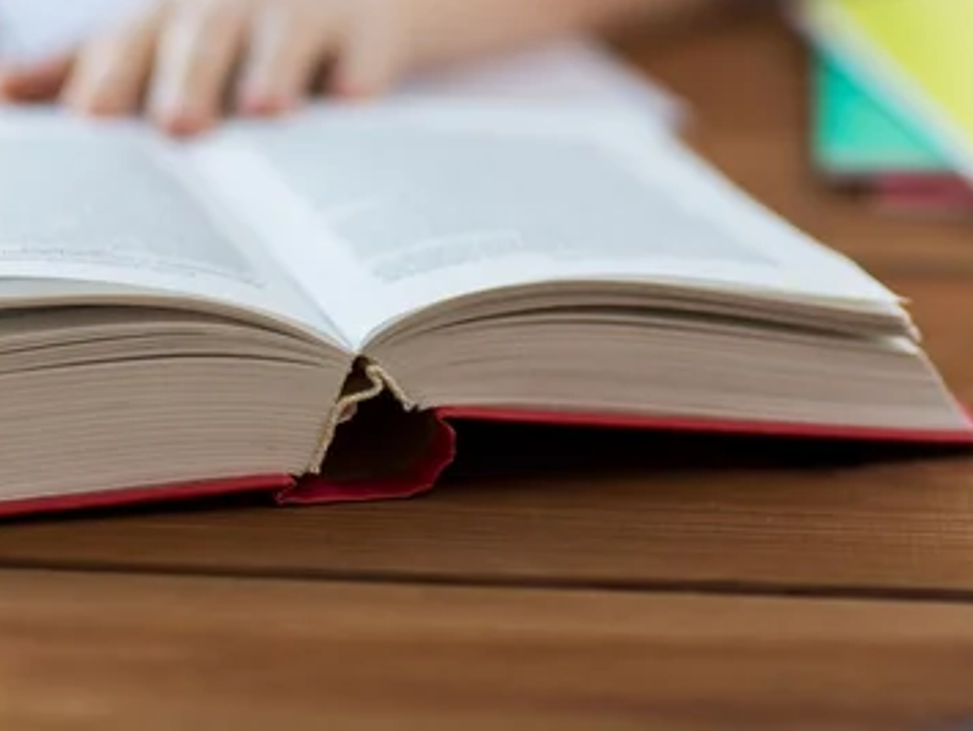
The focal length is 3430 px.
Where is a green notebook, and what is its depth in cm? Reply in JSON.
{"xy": [864, 130], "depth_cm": 103.4}
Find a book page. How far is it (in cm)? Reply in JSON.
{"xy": [504, 212], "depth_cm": 83.5}
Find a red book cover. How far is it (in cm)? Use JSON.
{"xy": [347, 465], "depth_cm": 79.8}
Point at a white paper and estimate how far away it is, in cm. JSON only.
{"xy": [28, 6], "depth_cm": 111.5}
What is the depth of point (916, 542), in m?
0.776
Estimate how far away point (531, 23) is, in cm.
110.8
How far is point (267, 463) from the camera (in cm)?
78.4
